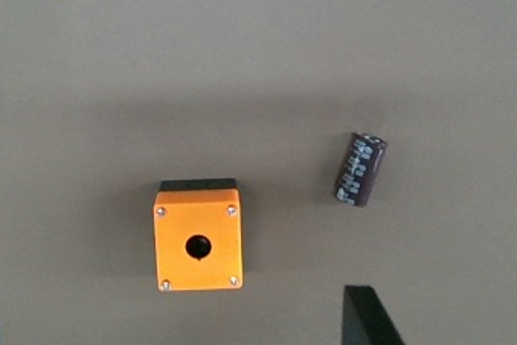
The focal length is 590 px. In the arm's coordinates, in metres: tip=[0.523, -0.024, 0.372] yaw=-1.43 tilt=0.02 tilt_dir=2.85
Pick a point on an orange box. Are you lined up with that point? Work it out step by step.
Orange box: at (195, 211)
Where the gripper would land: (201, 95)
Error right in the image ≈ -0.006 m
Error up in the image ≈ -0.089 m
Image right, in the arm's axes = (cos(yaw), sin(yaw)) = (cos(-1.43), sin(-1.43)) = (0.140, -0.990)
Image up, in the arm's axes = (-sin(yaw), cos(yaw)) = (0.990, 0.140)
Move = error right · image right + error up · image up = -0.006 · (0.140, -0.990) + (-0.089) · (0.990, 0.140) = (-0.089, -0.007) m
Goal = tip + move = (0.523, -0.024) + (-0.089, -0.007) = (0.434, -0.031) m
Length of the move = √((-0.089)² + (-0.007)²) = 0.089 m
Lined up (within 0.02 m)? 0.089 ≥ 0.02, so no
